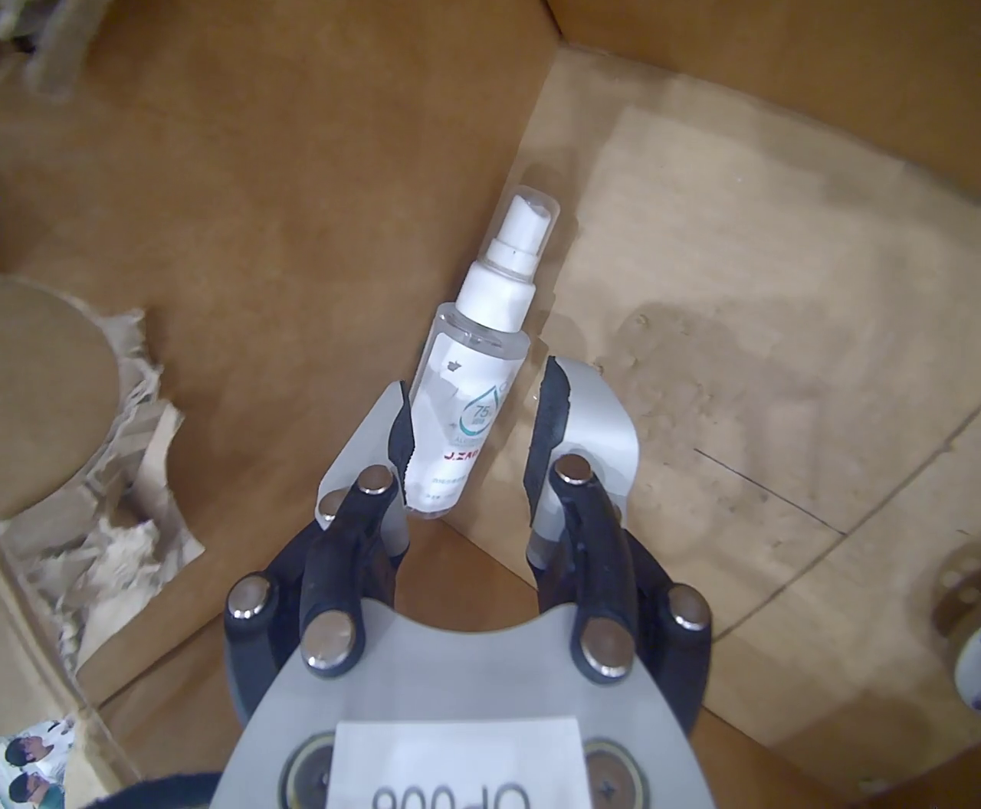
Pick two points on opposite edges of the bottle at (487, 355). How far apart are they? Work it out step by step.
Actual size ≈ 3.4 cm
Edges: (429, 336), (519, 366)
Size in pixels = sqrt((519 - 429)^2 + (366 - 336)^2) = 95 px
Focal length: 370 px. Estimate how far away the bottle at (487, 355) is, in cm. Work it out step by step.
Distance from the camera = focal length * actual size / size in pixels = 370 * 3.4 / 95 = 13.2 cm
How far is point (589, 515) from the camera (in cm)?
7.7
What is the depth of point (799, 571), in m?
0.131
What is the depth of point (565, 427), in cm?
9.6
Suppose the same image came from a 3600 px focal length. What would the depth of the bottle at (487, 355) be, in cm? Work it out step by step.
Distance from the camera = focal length * actual size / size in pixels = 3600 * 3.4 / 95 = 128.8 cm
